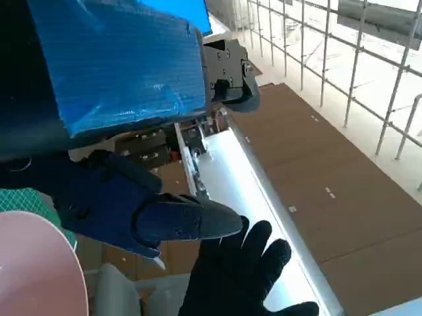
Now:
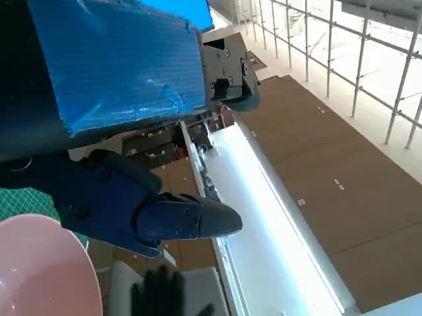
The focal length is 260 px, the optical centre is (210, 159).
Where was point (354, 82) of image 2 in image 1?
[347, 93]
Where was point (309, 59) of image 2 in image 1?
[304, 68]
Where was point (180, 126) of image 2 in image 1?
[175, 129]
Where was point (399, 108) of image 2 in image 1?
[390, 120]
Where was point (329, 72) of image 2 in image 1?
[323, 81]
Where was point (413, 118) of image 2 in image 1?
[403, 130]
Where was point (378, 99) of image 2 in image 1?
[370, 110]
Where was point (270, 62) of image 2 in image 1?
[266, 69]
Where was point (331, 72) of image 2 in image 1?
[325, 82]
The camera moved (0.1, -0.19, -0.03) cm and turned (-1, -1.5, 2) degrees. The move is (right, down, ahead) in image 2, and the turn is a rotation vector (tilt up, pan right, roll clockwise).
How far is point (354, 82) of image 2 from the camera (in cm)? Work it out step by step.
Same point in image 1: (347, 93)
Lens distortion: small
Corrected for the turn = (347, 93) rotated by (1, 1.5, -2) degrees = (354, 82)
Disparity in x = 354 − 354 = 0 px, too small to triangulate
Depth ≈ 308.0 cm
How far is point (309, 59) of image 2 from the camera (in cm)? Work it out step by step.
Same point in image 1: (304, 68)
Lens distortion: small
Corrected for the turn = (304, 68) rotated by (1, 1.5, -2) degrees = (309, 59)
Disparity in x = 309 − 309 = 0 px, too small to triangulate
Depth ≈ 375.6 cm
